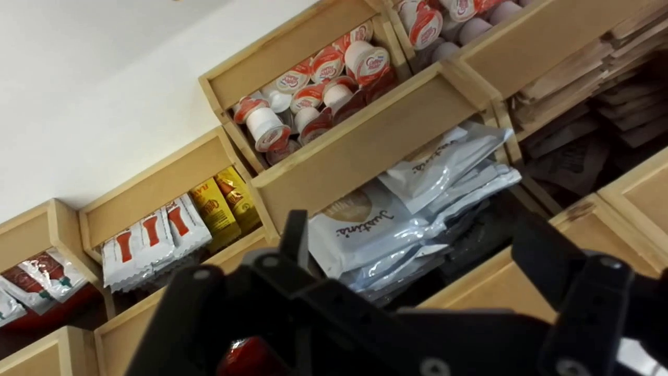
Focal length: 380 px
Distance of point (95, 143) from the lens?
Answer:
Roughly 33.5 cm.
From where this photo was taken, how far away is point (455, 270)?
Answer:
29.9 cm from the camera.
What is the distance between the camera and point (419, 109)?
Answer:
Depth: 25.9 cm.
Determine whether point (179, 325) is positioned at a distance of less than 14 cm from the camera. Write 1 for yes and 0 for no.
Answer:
1
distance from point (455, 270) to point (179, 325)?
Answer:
About 25.0 cm apart.
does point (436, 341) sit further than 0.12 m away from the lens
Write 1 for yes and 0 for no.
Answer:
0
